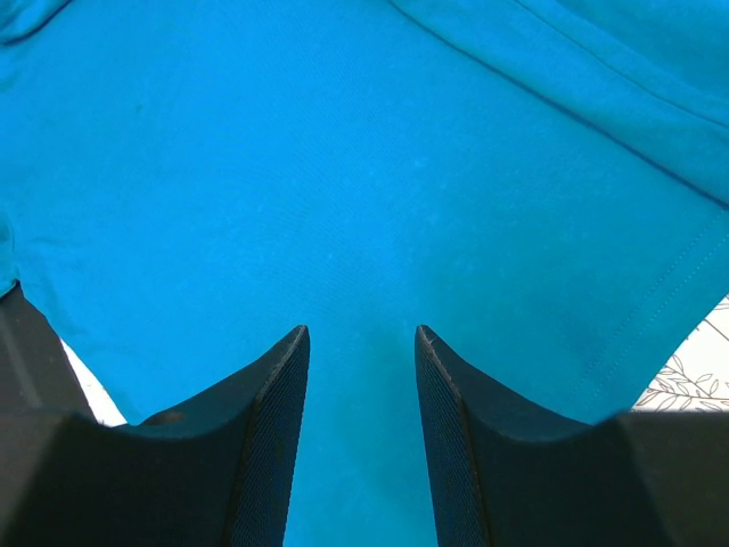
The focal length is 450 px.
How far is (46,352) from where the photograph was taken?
1.116ft

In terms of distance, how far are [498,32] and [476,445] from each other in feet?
0.648

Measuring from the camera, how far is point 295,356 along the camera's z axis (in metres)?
0.120

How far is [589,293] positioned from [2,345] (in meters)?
0.434

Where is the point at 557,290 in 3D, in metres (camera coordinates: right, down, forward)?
(0.082, 0.005, 0.190)

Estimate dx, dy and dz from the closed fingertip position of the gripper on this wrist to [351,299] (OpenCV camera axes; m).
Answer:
(-0.006, -0.009, 0.082)

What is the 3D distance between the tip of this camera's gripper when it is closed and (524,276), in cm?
8.8

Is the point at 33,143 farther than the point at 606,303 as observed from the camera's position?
Yes

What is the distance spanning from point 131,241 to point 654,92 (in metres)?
0.304

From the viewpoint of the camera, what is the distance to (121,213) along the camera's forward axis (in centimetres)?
30.6

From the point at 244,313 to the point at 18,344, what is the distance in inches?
9.15

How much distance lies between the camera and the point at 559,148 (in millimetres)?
191

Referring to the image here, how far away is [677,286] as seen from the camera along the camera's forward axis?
0.565 feet

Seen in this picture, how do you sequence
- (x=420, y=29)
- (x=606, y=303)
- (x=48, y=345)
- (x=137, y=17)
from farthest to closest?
(x=48, y=345), (x=137, y=17), (x=420, y=29), (x=606, y=303)

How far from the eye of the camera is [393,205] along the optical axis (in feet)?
0.731

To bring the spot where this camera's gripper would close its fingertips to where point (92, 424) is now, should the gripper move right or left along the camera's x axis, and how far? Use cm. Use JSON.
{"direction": "left", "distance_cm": 2.3}

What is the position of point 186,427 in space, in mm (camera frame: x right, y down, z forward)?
(-27, 23, 67)

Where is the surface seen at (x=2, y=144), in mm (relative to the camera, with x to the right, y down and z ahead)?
(-301, -112, 368)

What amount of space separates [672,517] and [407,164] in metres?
0.204

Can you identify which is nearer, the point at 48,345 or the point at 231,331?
the point at 231,331

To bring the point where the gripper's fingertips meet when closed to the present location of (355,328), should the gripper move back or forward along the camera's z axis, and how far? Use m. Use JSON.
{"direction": "forward", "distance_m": 0.080}

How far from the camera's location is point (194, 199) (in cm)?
27.8

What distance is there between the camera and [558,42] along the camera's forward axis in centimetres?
19.0

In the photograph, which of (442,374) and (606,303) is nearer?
(442,374)

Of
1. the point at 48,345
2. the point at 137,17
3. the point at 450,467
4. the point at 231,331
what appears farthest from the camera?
the point at 48,345

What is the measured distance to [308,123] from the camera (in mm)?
245

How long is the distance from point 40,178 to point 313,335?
27.2 centimetres
